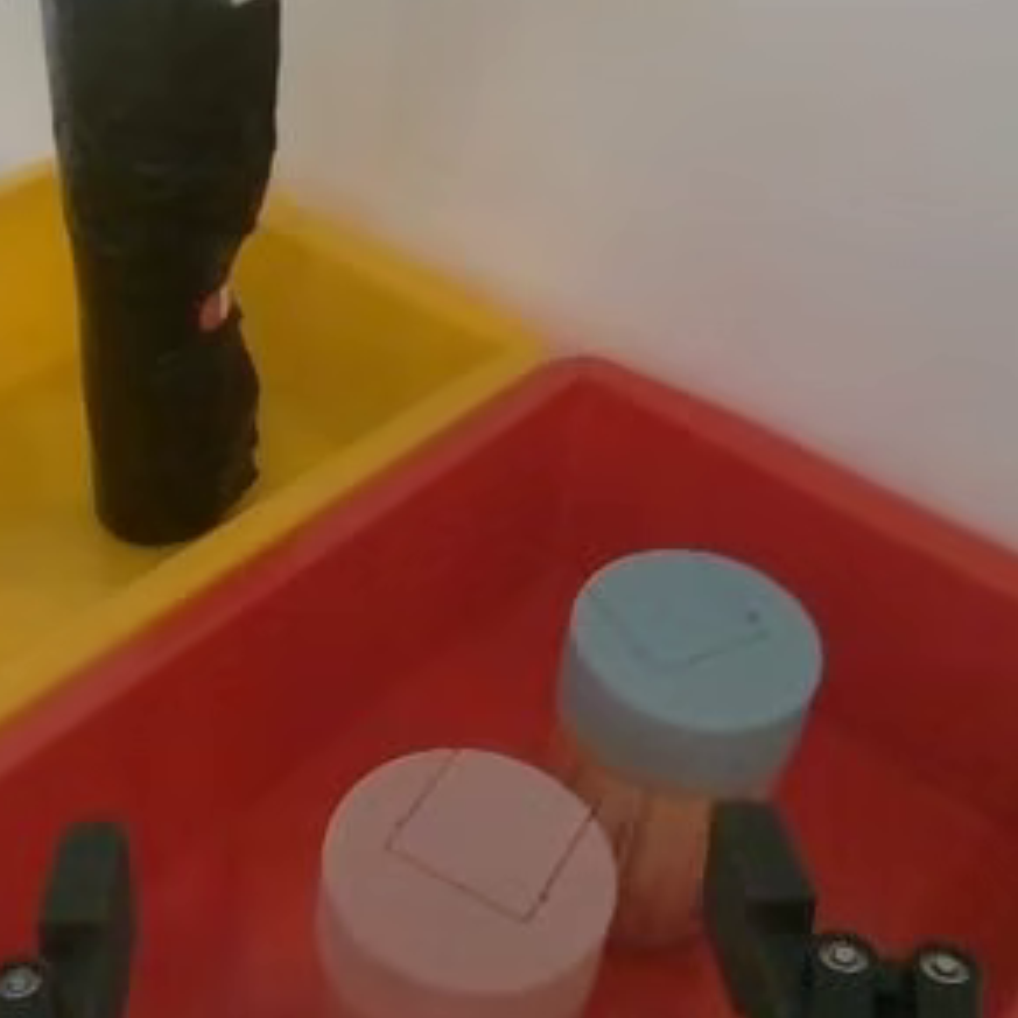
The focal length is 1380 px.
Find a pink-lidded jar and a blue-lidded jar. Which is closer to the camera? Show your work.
Pink-lidded jar: at (463, 911), depth ≈ 20.5 cm
Blue-lidded jar: at (690, 683), depth ≈ 23.7 cm
Depths: 20.5 < 23.7
Closer to the camera: pink-lidded jar
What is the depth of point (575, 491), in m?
0.35
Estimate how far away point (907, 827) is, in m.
0.31
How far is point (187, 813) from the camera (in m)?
0.29
